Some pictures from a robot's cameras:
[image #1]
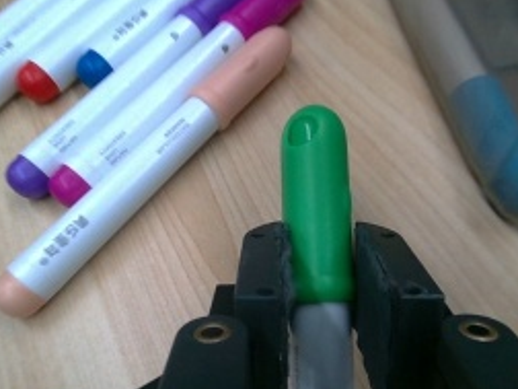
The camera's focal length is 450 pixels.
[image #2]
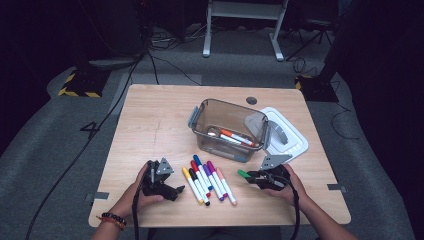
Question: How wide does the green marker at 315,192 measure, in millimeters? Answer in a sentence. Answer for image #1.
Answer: The breadth of the green marker at 315,192 is about 16 millimeters.

